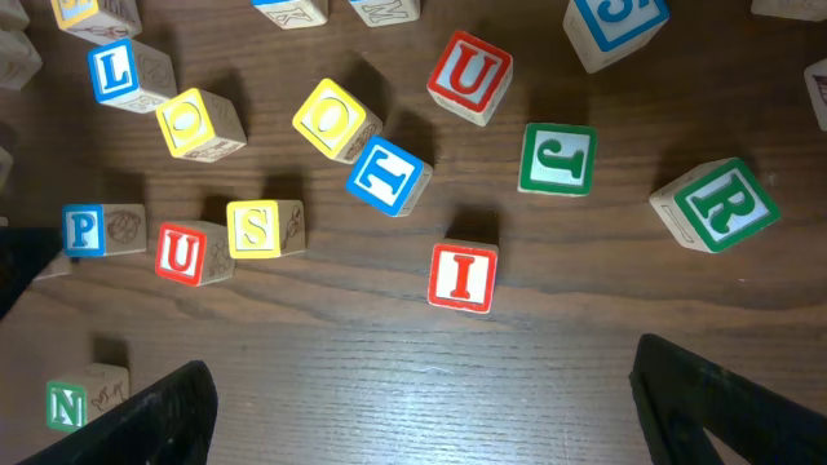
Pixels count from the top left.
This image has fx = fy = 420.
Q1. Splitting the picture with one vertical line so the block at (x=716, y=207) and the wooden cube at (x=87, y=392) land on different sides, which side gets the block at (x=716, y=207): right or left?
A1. right

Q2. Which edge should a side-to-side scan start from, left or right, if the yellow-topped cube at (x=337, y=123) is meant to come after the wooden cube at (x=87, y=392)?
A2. left

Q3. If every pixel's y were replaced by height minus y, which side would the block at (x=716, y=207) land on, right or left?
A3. right

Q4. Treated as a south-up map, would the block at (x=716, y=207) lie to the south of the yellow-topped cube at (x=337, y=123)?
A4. no

